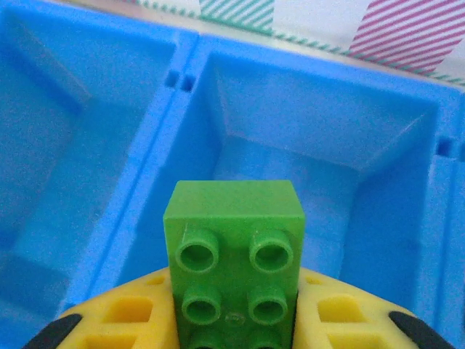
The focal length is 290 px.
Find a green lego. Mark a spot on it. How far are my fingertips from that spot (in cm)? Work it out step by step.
Where the fingertips would meet: at (233, 283), depth: about 9.3 cm
Green lego: at (235, 232), depth: about 6.4 cm
Ahead = object depth - fingertip depth = 6.4 - 9.3 = -2.9 cm
Right of the fingertips: about 0.0 cm
Down from the fingertips: about -2.2 cm
Distance = sqrt(ahead^2 + right^2 + down^2) = sqrt((-2.9)^2 + 0.0^2 + (-2.2)^2) = 3.6 cm
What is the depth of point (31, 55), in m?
0.223
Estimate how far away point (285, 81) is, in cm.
17.7
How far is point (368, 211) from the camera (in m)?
0.209
